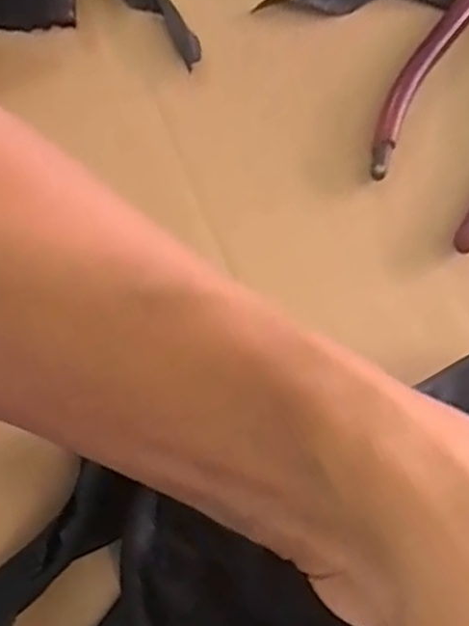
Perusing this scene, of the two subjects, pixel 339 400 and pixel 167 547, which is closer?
pixel 339 400

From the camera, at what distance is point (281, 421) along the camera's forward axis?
0.140 meters

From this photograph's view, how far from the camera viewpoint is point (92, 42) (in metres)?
0.301

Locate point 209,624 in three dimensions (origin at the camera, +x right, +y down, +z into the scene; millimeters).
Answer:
(-6, 79, 169)

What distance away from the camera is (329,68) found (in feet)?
0.990

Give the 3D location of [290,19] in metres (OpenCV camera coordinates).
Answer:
(0.022, -0.116, 0.312)

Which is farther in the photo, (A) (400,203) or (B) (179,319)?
(A) (400,203)

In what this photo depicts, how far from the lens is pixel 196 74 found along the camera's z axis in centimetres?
29.4

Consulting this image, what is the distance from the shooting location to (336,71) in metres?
0.301

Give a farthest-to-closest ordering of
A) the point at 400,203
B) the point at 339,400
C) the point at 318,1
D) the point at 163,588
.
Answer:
the point at 318,1 → the point at 400,203 → the point at 163,588 → the point at 339,400

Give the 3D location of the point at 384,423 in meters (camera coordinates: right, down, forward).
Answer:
(0.028, 0.022, 0.135)

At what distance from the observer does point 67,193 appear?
15.7cm

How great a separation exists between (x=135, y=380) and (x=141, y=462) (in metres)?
0.024

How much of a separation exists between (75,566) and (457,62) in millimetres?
244

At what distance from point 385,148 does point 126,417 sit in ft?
0.572

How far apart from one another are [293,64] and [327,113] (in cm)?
2.6

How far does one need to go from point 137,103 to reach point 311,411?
0.625ft

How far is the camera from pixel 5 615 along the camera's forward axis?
0.680ft

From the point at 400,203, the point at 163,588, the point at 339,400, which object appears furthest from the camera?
the point at 400,203

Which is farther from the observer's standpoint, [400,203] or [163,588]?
[400,203]

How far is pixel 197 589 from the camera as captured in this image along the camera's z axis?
17.5 centimetres

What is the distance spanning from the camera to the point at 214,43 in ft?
0.987

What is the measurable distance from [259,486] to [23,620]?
0.122 m
